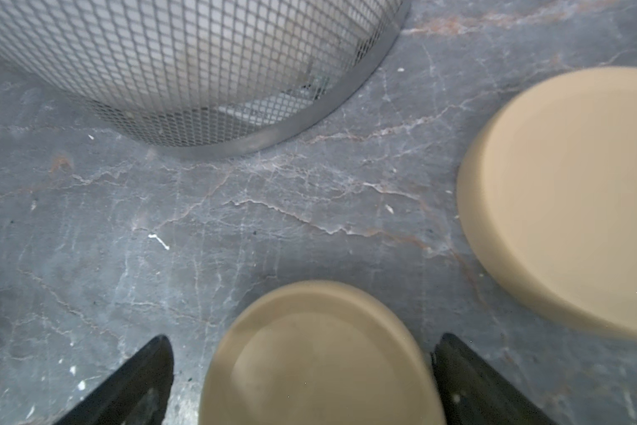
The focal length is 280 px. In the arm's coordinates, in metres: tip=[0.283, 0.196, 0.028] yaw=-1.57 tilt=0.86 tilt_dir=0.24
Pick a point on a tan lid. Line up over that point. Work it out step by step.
Tan lid: at (587, 171)
Spot straight below the gripper: (319, 342)
Offset right in the image ≈ 0.093 m
Offset up in the image ≈ 0.051 m
Image right, in the arm's axes = (cos(yaw), sin(yaw)) = (cos(-1.57), sin(-1.57)) = (0.001, -1.000)
Image up, in the arm's axes = (-sin(yaw), cos(yaw)) = (1.000, 0.001)
Move = offset right × image right + offset up × image up = 0.093 × (0.001, -1.000) + 0.051 × (1.000, 0.001) = (0.051, -0.093) m
Target = tip + move = (0.283, 0.196) + (0.051, -0.093) = (0.334, 0.103) m
Length of the move = √(0.051² + (-0.093)²) = 0.106 m
Lined up before the move (within 0.02 m)? 0.106 ≥ 0.02, so no
